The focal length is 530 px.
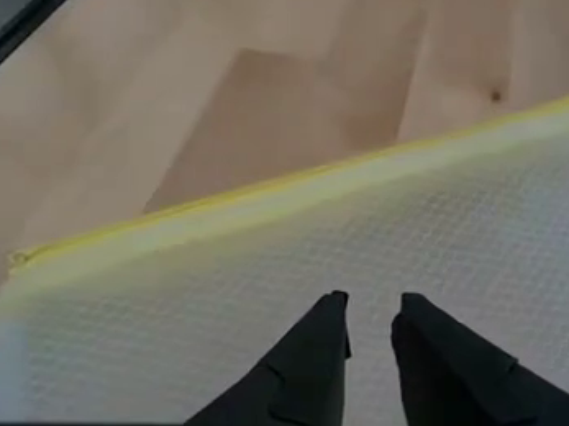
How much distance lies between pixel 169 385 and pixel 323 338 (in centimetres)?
9.6

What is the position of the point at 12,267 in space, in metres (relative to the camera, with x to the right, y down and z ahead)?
(-0.098, 0.020, 0.196)

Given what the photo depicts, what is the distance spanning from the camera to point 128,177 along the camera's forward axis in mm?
220

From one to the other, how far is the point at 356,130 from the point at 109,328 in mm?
124

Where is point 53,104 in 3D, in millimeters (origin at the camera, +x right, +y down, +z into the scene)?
(-108, -51, 255)

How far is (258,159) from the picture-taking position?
8.67 inches

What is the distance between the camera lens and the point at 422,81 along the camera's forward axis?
0.24 m

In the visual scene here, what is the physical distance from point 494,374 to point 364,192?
0.14 metres

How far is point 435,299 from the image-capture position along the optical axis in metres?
0.17

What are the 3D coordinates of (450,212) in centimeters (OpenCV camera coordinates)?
(6.1, 0.0, 19.4)

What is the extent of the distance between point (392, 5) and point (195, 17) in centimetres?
10.6

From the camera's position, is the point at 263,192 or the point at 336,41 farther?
the point at 336,41

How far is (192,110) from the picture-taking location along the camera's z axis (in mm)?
244

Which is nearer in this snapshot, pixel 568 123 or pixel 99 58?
pixel 568 123

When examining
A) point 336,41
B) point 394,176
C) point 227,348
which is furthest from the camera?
point 336,41

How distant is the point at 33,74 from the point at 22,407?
0.17 metres

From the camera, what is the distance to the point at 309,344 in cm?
8.0

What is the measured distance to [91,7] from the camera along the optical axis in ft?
1.01

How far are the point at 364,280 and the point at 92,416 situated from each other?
3.70 inches

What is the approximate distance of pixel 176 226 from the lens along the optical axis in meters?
0.20

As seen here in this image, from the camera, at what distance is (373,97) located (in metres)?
0.24

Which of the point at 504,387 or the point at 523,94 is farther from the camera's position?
the point at 523,94

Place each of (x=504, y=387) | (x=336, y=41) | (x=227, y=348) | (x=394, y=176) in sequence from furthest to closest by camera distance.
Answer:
(x=336, y=41) > (x=394, y=176) > (x=227, y=348) > (x=504, y=387)
